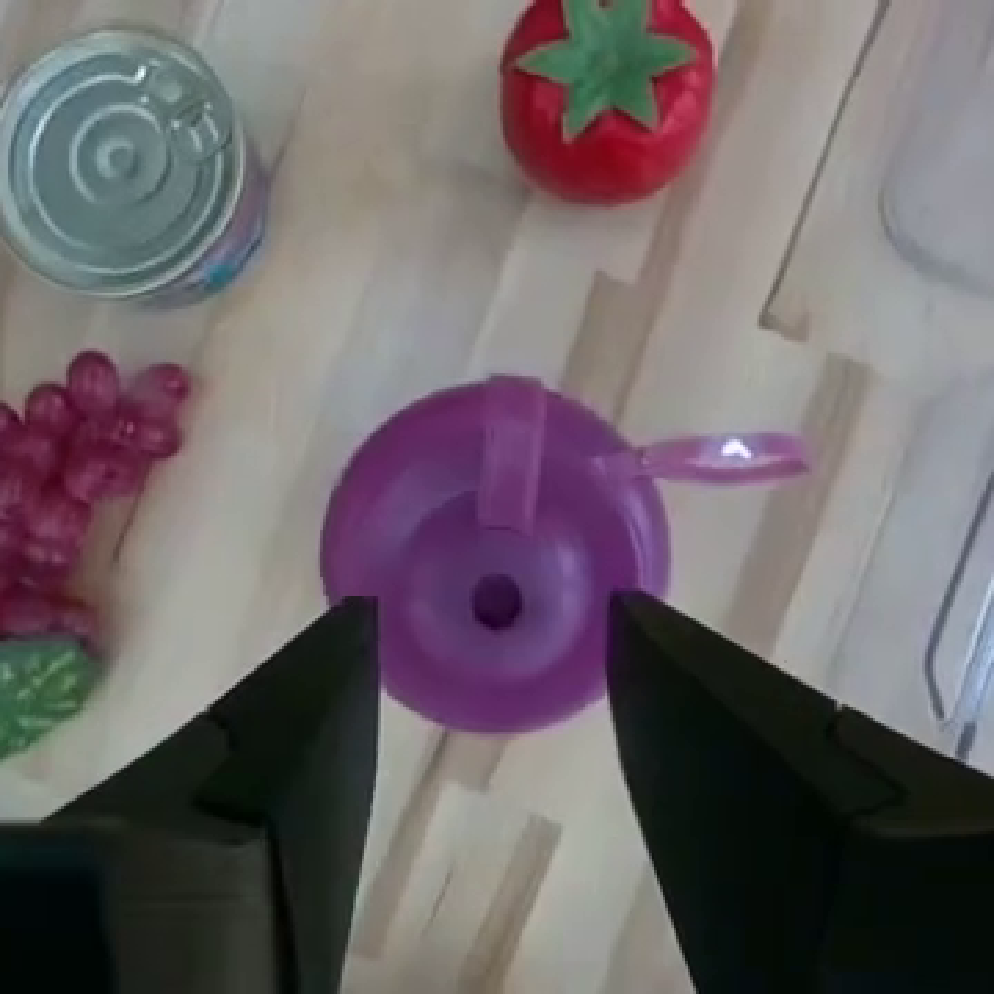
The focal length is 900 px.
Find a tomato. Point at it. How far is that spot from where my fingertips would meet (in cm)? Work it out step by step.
Where the fingertips would meet: pixel (514, 642), depth ≈ 10.9 cm
Tomato: pixel (606, 86), depth ≈ 24.9 cm
Forward = object depth - fingertip depth = 24.9 - 10.9 = 14.0 cm
Right of the fingertips ≈ 3.9 cm
Down from the fingertips ≈ -13.0 cm
Total distance = √(forward² + right² + down²) = √(14.0² + 3.9² + (-13.0)²) = 19.5 cm
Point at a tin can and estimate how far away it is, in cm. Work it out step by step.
Position in the image: (120, 164)
Opposite edges: (3, 236), (235, 120)
Apparent span = √((235 - 3)² + (236 - 120)²) = 259 px
Physical span ≈ 8.2 cm
Distance = focal length · physical span / apparent span = 900 · 8.2 / 259 = 28.5 cm
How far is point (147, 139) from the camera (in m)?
0.280
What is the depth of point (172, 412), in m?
0.308
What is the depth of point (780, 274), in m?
0.303
